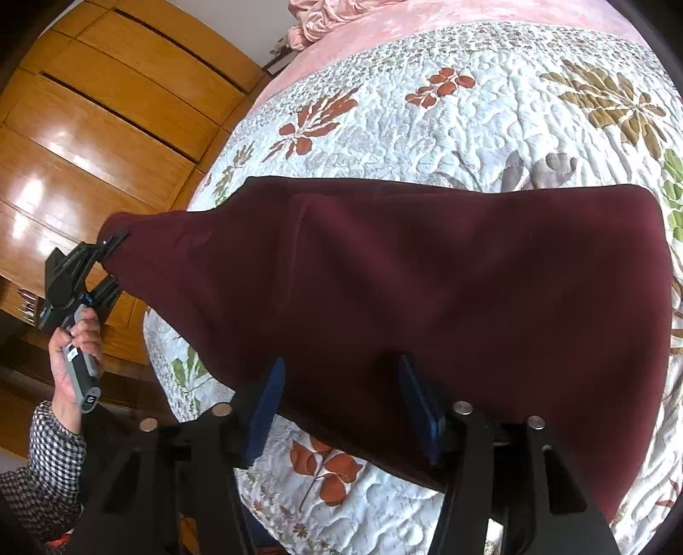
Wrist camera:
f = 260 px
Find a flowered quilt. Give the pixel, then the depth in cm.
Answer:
[490, 106], 16 centimeters
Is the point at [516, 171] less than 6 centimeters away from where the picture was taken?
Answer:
No
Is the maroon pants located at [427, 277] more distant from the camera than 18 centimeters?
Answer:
No
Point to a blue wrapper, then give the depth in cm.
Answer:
Not in view
